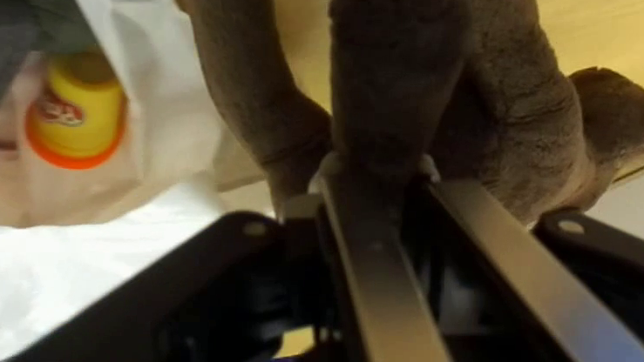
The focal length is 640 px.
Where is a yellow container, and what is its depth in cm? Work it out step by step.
Location: (72, 119)
Endpoints: (30, 107), (123, 113)
Span in pixels = √((123 − 30)² + (113 − 107)²) = 93 px
True span ≈ 5.2 cm
Depth = focal length × true span ÷ span in pixels = 640 × 5.2 ÷ 93 = 35.8 cm
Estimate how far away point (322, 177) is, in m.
0.14
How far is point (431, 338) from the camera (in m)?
0.08
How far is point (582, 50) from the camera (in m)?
0.35
